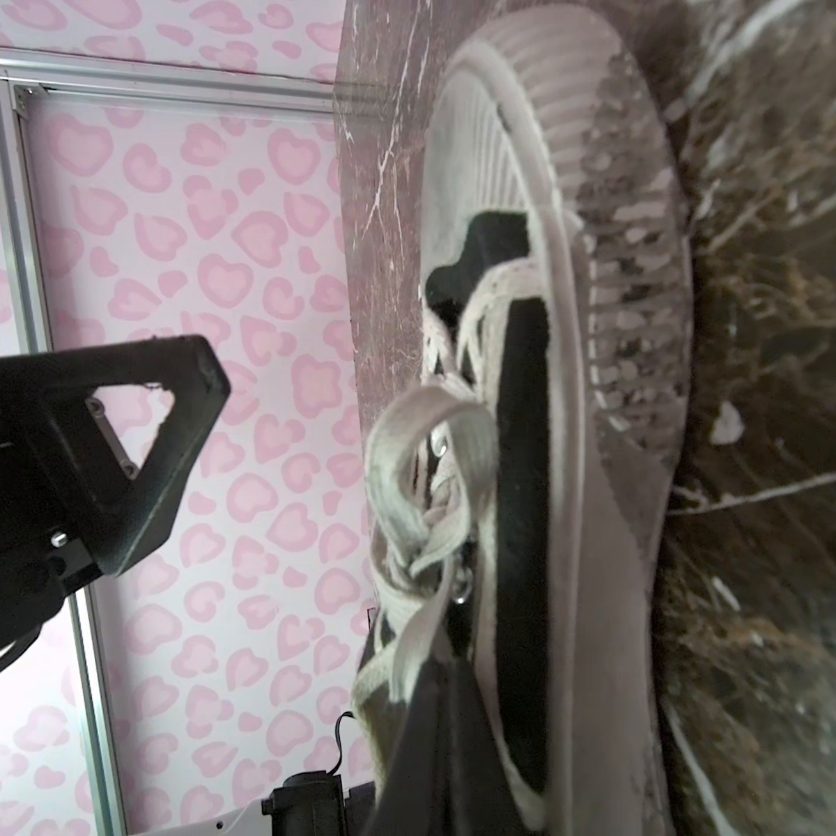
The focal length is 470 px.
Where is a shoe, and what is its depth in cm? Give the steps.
Location: (524, 457)
Endpoints: (384, 412), (684, 425)
Size in the image = √((684 − 384)² + (425 − 412)²) = 300 px
Physical size ≈ 6.2 cm
Distance from the camera = focal length × physical size ÷ size in the image = 470 × 6.2 ÷ 300 = 9.7 cm
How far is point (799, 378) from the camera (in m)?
0.08
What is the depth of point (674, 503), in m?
0.11
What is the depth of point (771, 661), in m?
0.09
